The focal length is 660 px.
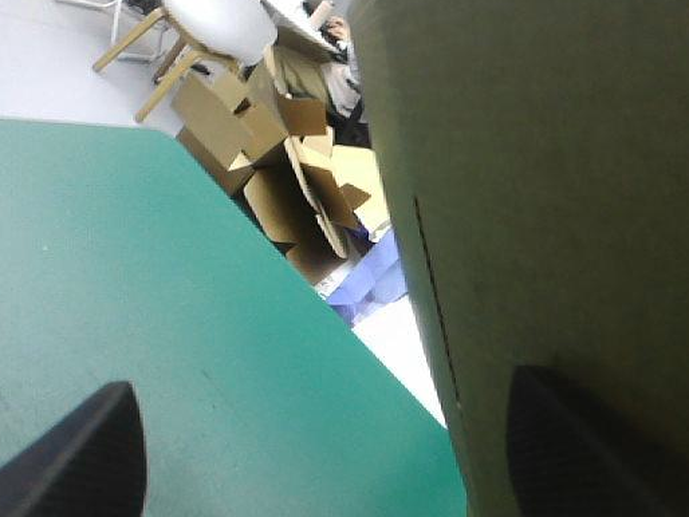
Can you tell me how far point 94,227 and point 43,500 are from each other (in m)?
0.64

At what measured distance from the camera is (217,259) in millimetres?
809

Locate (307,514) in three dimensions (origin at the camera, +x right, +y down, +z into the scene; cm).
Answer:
(-3.3, 22.6, 58.7)

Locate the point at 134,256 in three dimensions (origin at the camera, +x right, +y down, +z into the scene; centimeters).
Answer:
(-22.1, -0.2, 69.0)

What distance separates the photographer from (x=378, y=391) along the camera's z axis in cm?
84.9

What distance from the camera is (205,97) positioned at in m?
1.76

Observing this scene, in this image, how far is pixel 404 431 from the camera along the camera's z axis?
0.82 metres

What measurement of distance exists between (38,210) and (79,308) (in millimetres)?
125

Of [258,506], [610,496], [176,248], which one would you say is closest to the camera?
[610,496]

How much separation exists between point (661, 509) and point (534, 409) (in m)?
0.03

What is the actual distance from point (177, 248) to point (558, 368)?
684mm

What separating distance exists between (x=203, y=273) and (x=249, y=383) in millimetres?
158

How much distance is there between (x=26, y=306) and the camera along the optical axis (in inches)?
21.12

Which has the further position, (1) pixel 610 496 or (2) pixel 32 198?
(2) pixel 32 198

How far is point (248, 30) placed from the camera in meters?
2.54

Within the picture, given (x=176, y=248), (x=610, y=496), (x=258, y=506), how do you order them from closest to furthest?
(x=610, y=496) < (x=258, y=506) < (x=176, y=248)

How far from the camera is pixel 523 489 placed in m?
0.11

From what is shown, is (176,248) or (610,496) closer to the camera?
(610,496)

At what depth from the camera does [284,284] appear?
2.917ft

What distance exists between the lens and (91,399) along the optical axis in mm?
108

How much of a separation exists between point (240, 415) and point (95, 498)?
0.54 m

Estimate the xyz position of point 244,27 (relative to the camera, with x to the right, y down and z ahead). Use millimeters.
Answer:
(-385, -892, 2534)
